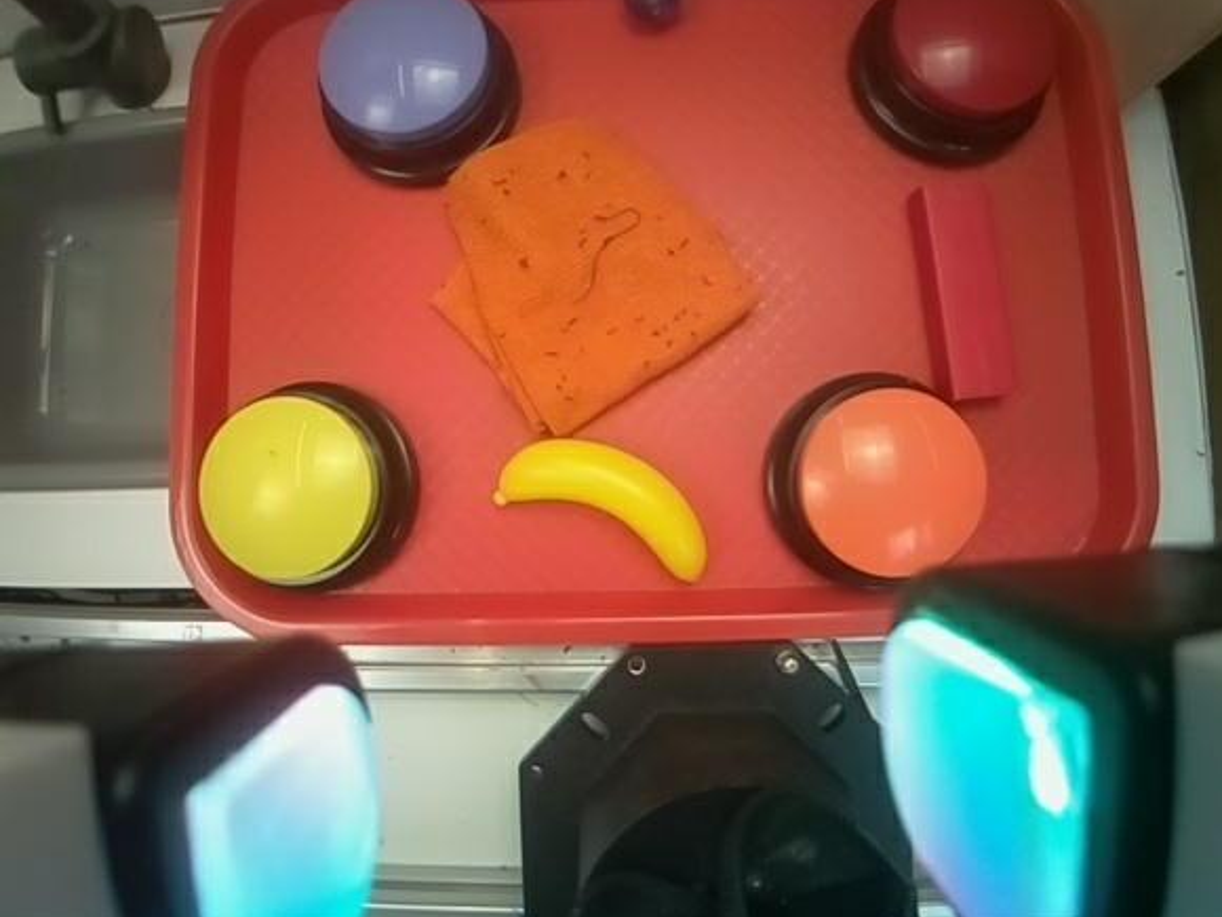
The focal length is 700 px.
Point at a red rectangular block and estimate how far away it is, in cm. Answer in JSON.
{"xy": [963, 291], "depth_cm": 29.2}
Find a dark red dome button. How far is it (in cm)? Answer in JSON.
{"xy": [968, 45], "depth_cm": 28.2}
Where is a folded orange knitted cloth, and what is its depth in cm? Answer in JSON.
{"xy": [595, 272], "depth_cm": 29.2}
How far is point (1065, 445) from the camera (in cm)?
29.7
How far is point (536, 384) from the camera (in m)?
0.288
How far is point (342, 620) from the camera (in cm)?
27.3
